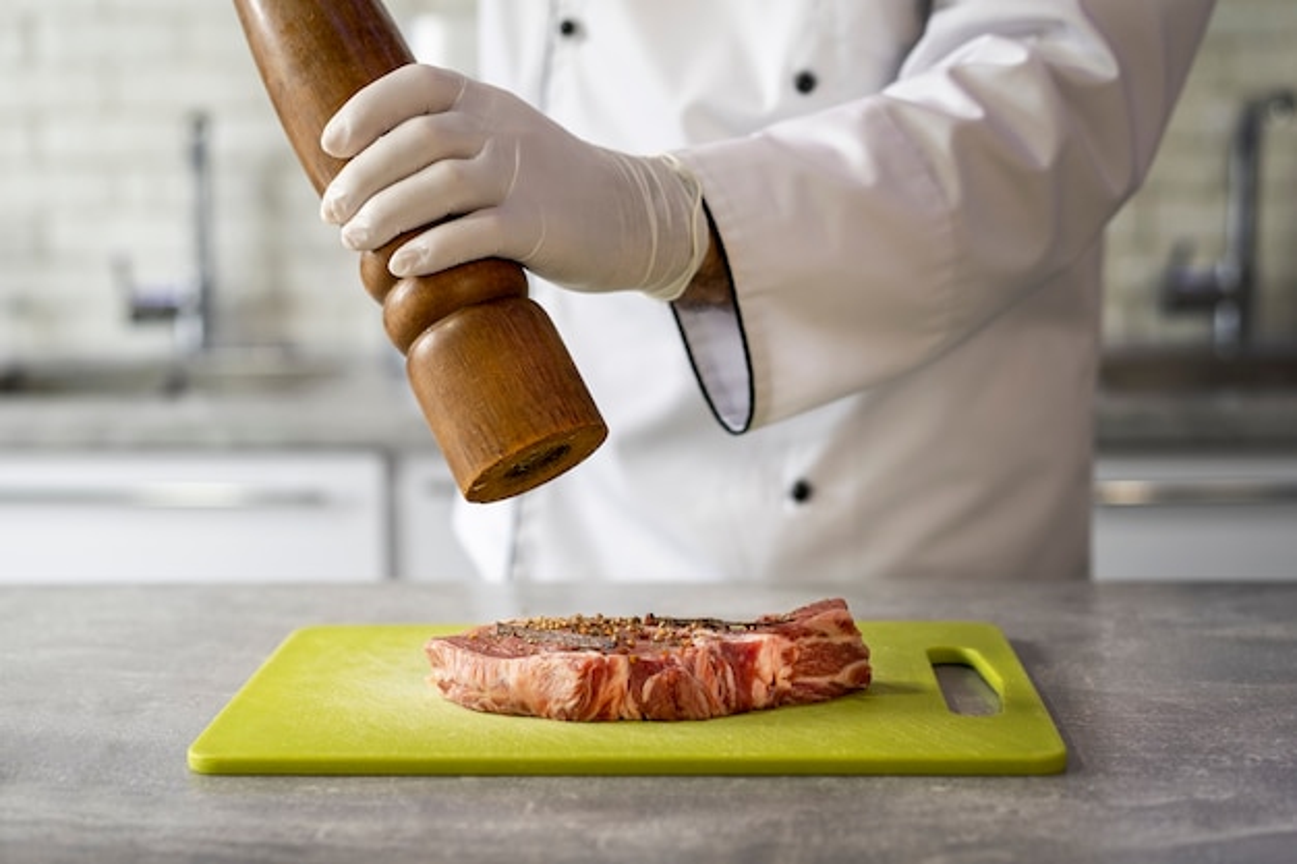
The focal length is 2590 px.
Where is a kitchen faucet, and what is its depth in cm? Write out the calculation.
Pixel: (1240, 239)
Opposite edges: (1217, 351), (1264, 94)
Size in pixels = √((1264 - 1217)² + (351 - 94)²) = 261 px
Physical size ≈ 24.2 cm
Depth = focal length × physical size / size in pixels = 2590 × 24.2 / 261 = 240.1 cm
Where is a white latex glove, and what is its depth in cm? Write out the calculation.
Pixel: (506, 189)
Opposite edges: (324, 135), (705, 247)
Size in pixels = √((705 - 324)² + (247 - 135)²) = 397 px
Physical size ≈ 17.6 cm
Depth = focal length × physical size / size in pixels = 2590 × 17.6 / 397 = 114.8 cm
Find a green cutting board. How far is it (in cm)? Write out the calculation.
Pixel: (438, 734)
Opposite edges: (195, 740), (1047, 715)
Size in pixels = √((1047 - 195)² + (740 - 715)²) = 852 px
Physical size ≈ 35.0 cm
Depth = focal length × physical size / size in pixels = 2590 × 35.0 / 852 = 106.4 cm
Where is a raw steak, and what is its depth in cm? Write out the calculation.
Pixel: (653, 666)
Opposite edges: (429, 678), (869, 657)
Size in pixels = √((869 - 429)² + (678 - 657)²) = 441 px
Physical size ≈ 18.7 cm
Depth = focal length × physical size / size in pixels = 2590 × 18.7 / 441 = 109.8 cm
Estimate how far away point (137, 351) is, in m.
2.519
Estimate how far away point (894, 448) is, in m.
1.453
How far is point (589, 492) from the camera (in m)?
1.526
